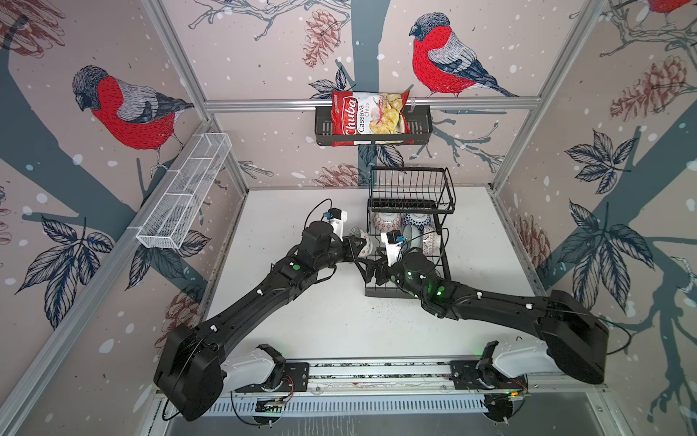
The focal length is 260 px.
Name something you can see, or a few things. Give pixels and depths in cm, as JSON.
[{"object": "aluminium base rail", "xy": [365, 378], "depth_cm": 75.9}, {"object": "red cassava chips bag", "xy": [353, 113], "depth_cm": 88.3}]
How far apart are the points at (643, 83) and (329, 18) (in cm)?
80.8
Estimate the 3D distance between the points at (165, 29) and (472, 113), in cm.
102.4
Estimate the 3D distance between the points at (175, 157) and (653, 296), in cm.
131.5
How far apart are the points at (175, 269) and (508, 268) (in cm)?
114.0
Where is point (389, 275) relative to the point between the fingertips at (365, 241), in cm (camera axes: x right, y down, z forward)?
6.1, 8.2, -7.9
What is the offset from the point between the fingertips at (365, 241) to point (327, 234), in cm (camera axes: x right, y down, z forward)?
-9.1, -3.6, -18.1
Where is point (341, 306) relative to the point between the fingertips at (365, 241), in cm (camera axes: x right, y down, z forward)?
-7.8, 23.1, 11.0
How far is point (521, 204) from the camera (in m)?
1.107
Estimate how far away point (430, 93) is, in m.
0.954
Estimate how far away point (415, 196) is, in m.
1.148
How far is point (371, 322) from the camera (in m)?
0.856
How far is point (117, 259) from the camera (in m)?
0.586
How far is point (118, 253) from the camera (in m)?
0.595
